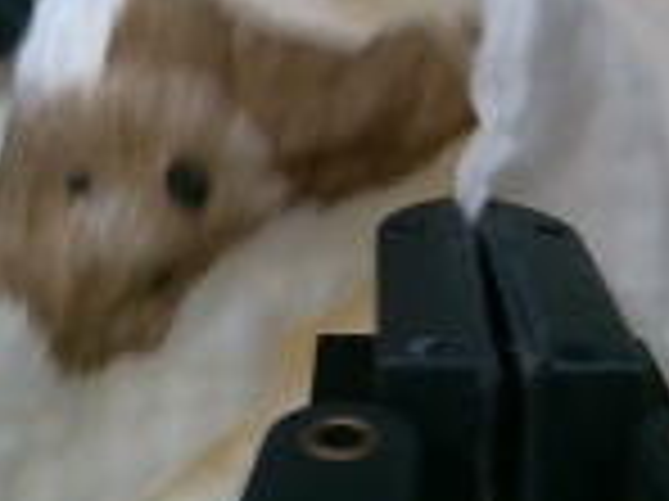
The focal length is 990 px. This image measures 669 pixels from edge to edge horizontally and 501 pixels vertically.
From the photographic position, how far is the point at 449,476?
7.6 centimetres

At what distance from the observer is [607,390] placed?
2.81 inches

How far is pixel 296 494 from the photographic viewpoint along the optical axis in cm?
6.4

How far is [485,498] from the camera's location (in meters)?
0.077

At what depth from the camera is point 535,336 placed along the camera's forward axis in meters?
0.077

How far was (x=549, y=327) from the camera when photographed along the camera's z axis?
3.02 inches

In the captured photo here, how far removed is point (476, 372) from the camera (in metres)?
0.074

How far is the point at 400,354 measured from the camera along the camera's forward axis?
0.075 meters

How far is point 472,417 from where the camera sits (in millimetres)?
74
